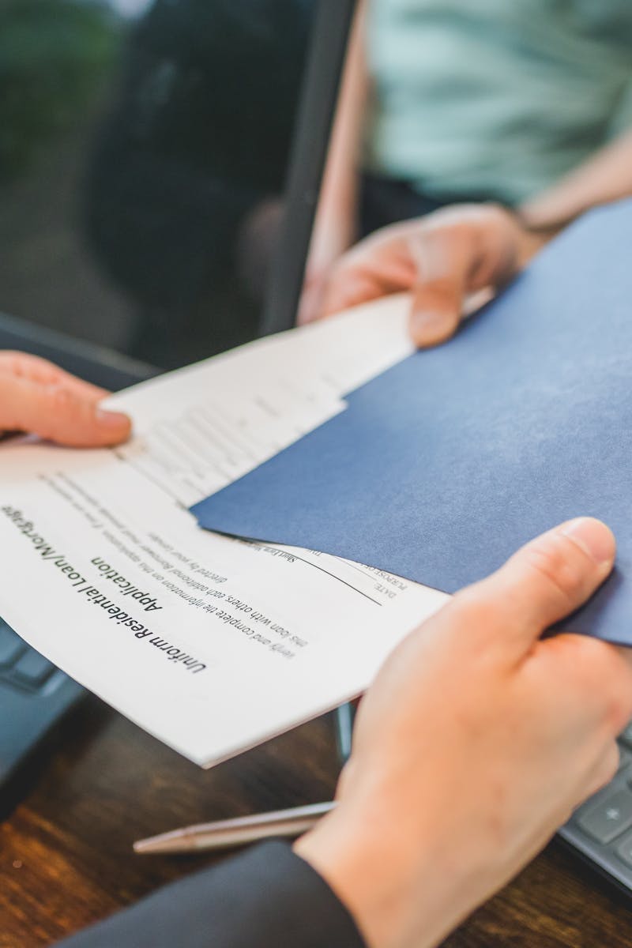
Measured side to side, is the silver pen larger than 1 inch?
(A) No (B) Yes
(A) No
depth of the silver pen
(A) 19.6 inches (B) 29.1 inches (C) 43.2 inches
(A) 19.6 inches
